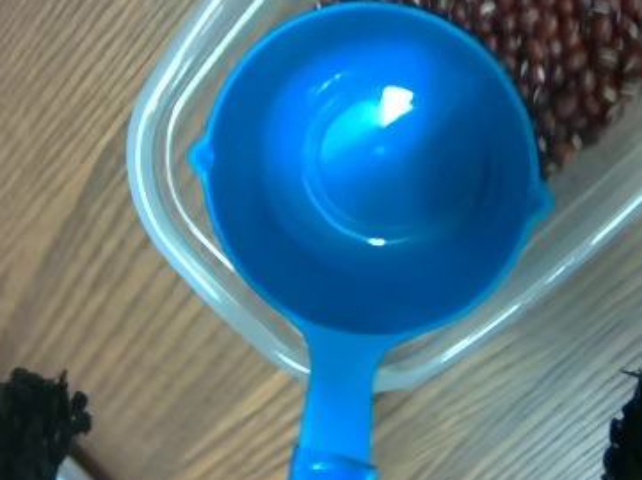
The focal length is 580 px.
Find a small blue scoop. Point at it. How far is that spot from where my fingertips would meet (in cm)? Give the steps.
Where the fingertips would meet: at (349, 408), depth ≈ 9.5 cm
Small blue scoop: at (365, 153), depth ≈ 18.1 cm
Ahead = object depth − fingertip depth = 18.1 − 9.5 = 8.6 cm
Right of the fingertips ≈ 0.5 cm
Down from the fingertips ≈ -4.8 cm
Total distance = √(ahead² + right² + down²) = √(8.6² + 0.5² + (-4.8)²) = 9.9 cm
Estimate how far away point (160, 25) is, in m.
0.228
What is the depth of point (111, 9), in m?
0.231
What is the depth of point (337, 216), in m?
0.183
